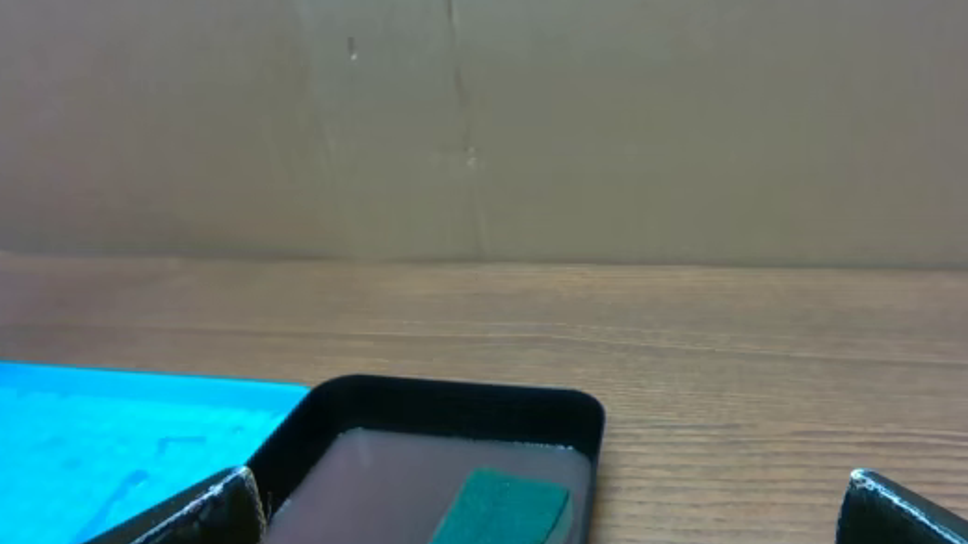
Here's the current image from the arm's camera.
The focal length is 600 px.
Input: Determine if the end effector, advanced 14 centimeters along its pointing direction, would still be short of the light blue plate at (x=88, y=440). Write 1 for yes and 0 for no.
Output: 1
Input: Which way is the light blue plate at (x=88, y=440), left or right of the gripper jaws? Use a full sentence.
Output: With the gripper as reference, the light blue plate at (x=88, y=440) sits to the left.
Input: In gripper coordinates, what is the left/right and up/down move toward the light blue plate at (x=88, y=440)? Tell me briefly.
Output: Go 31.4 centimeters to the left and 19.8 centimeters down.
